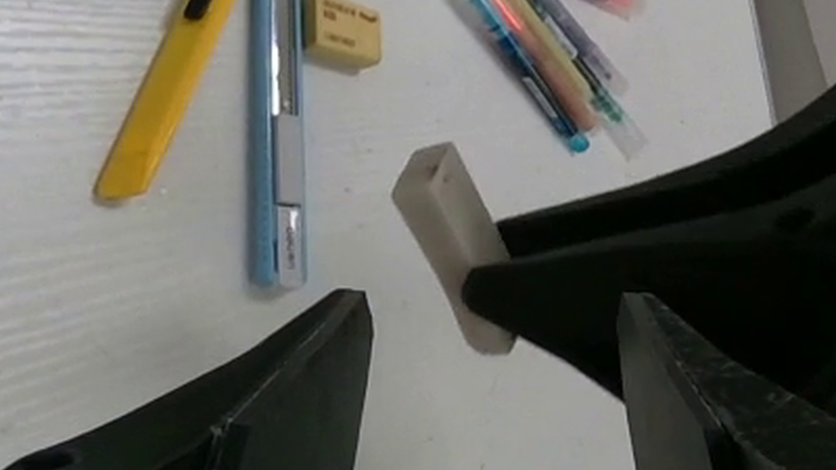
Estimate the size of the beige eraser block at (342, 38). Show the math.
True size ≈ 2.5 cm
Edges: (342, 1), (342, 67)
Apparent size = 67 − 1 = 66 px
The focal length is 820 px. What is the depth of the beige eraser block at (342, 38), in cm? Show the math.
Depth = focal length × true size / apparent size = 820 × 2.5 / 66 = 31.1 cm
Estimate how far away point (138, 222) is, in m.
0.251
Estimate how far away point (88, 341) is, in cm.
23.5
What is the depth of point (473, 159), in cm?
38.3
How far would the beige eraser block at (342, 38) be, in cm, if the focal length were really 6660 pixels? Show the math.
Depth = focal length × true size / apparent size = 6660 × 2.5 / 66 = 252.3 cm
